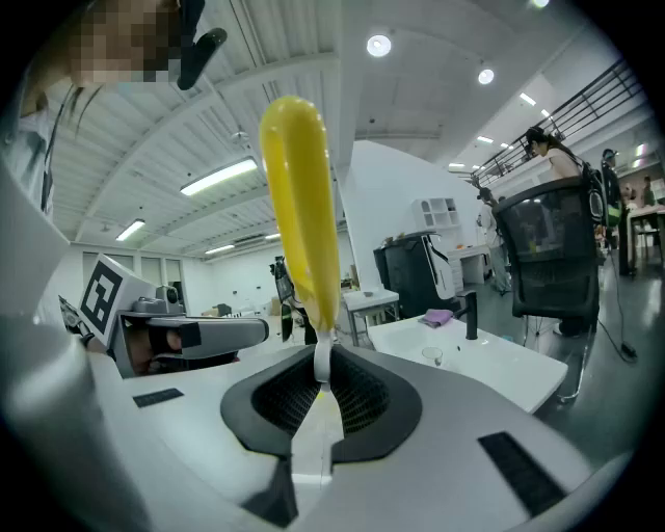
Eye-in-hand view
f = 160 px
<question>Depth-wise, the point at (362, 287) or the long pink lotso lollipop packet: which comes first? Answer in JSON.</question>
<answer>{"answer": null}</answer>
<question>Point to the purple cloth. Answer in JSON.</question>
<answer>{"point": [439, 317]}</answer>
